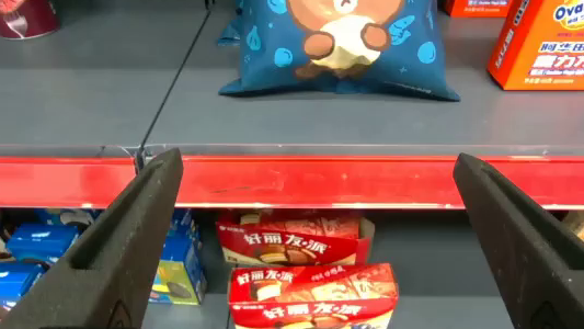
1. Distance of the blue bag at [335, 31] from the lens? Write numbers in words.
ten inches
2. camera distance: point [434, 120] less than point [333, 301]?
yes
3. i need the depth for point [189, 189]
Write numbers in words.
ten inches
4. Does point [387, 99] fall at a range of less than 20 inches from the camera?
yes
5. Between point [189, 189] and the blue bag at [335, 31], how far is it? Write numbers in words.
six inches
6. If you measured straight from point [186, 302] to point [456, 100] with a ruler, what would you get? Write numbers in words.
twenty inches
